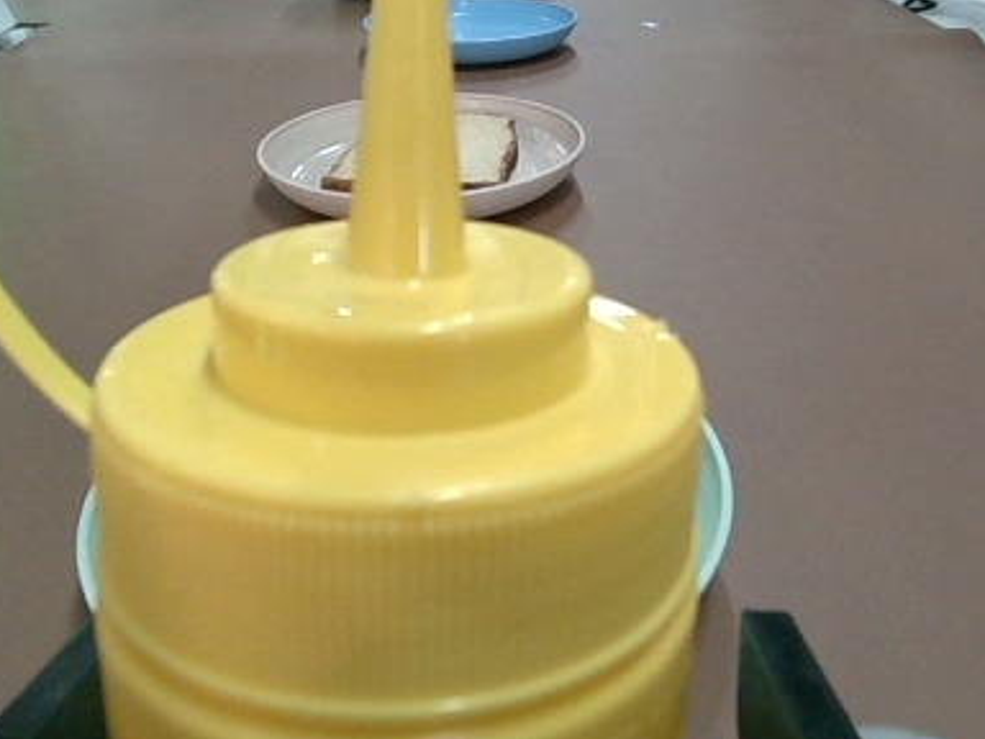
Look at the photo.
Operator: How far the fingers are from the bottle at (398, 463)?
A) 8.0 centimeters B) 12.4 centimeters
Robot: A) 8.0 centimeters
